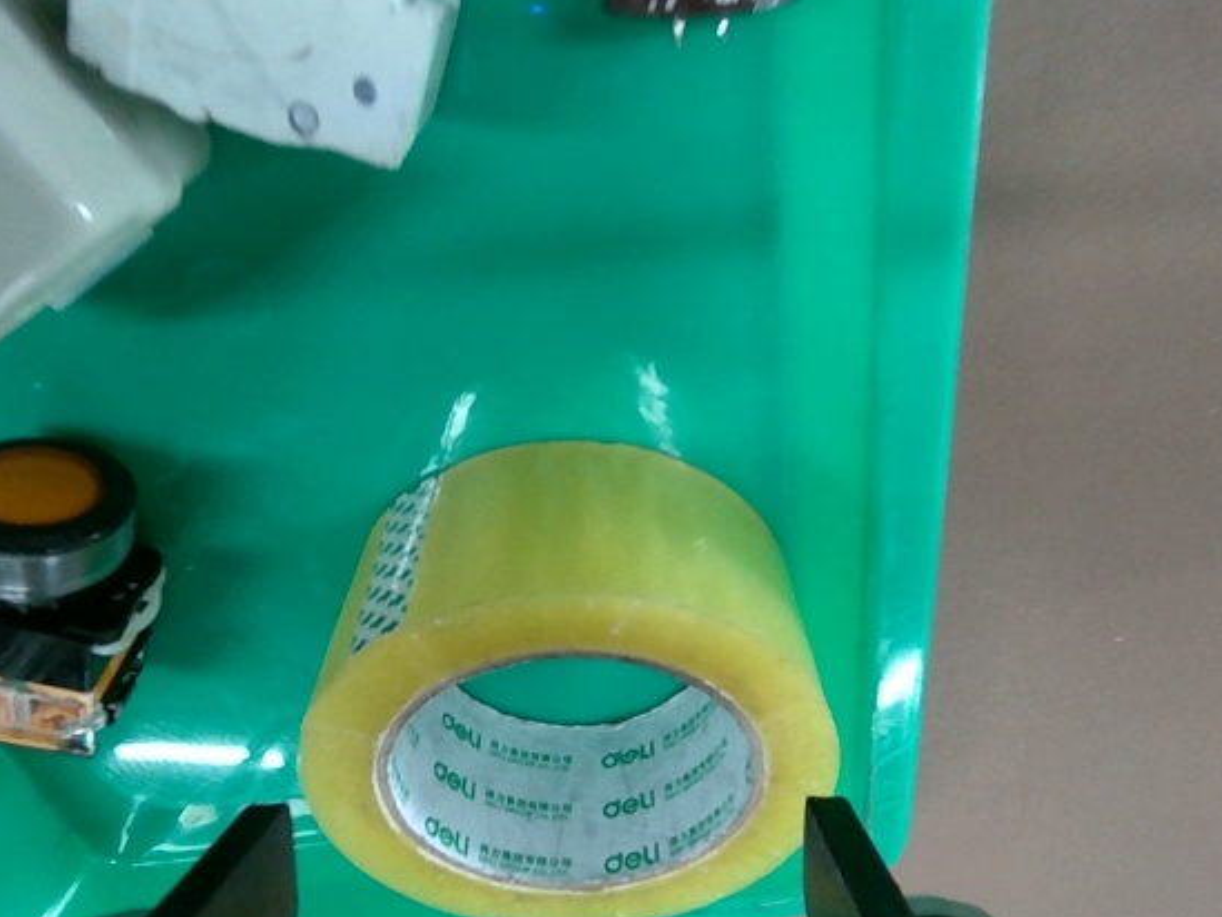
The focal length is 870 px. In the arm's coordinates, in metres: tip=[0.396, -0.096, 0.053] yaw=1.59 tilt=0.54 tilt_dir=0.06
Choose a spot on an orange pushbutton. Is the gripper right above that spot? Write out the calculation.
Orange pushbutton: pixel (30, 582)
Going straight down, the gripper lands at: (557, 614)
Offset right in the picture ≈ -0.094 m
Offset up in the picture ≈ 0.042 m
Picture right, in the arm's axes = (cos(yaw), sin(yaw)) = (cos(1.59), sin(1.59)) = (-0.019, 1.000)
Picture up, in the arm's axes = (-sin(yaw), cos(yaw)) = (-1.000, -0.019)
Move = offset right × picture right + offset up × picture up = -0.094 × (-0.019, 1.000) + 0.042 × (-1.000, -0.019) = (-0.040, -0.095) m
New position = tip + move = (0.396, -0.096) + (-0.040, -0.095) = (0.356, -0.191) m
Distance to move = √((-0.040)² + (-0.095)²) = 0.103 m
Lined up (within 0.02 m)? 0.103 ≥ 0.02, so no
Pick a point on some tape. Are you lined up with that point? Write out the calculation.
Tape: pixel (559, 684)
Going straight down, the gripper lands at: (557, 614)
Offset right in the picture ≈ 0.000 m
Offset up in the picture ≈ -0.025 m
Picture right, in the arm's axes = (cos(yaw), sin(yaw)) = (cos(1.59), sin(1.59)) = (-0.019, 1.000)
Picture up, in the arm's axes = (-sin(yaw), cos(yaw)) = (-1.000, -0.019)
Move = offset right × picture right + offset up × picture up = 0.000 × (-0.019, 1.000) + (-0.025) × (-1.000, -0.019) = (0.025, 0.000) m
New position = tip + move = (0.396, -0.096) + (0.025, 0.000) = (0.421, -0.096) m
Distance to move = √(0.025² + 0.000²) = 0.025 m
Lined up (within 0.02 m)? 0.025 ≥ 0.02, so no
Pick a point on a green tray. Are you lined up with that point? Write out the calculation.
Green tray: pixel (780, 281)
Going straight down, the gripper lands at: (557, 614)
Offset right in the picture ≈ 0.047 m
Offset up in the picture ≈ 0.083 m
Picture right, in the arm's axes = (cos(yaw), sin(yaw)) = (cos(1.59), sin(1.59)) = (-0.019, 1.000)
Picture up, in the arm's axes = (-sin(yaw), cos(yaw)) = (-1.000, -0.019)
Move = offset right × picture right + offset up × picture up = 0.047 × (-0.019, 1.000) + 0.083 × (-1.000, -0.019) = (-0.084, 0.045) m
New position = tip + move = (0.396, -0.096) + (-0.084, 0.045) = (0.312, -0.051) m
Distance to move = √((-0.084)² + 0.045²) = 0.095 m
Lined up (within 0.02 m)? 0.095 ≥ 0.02, so no
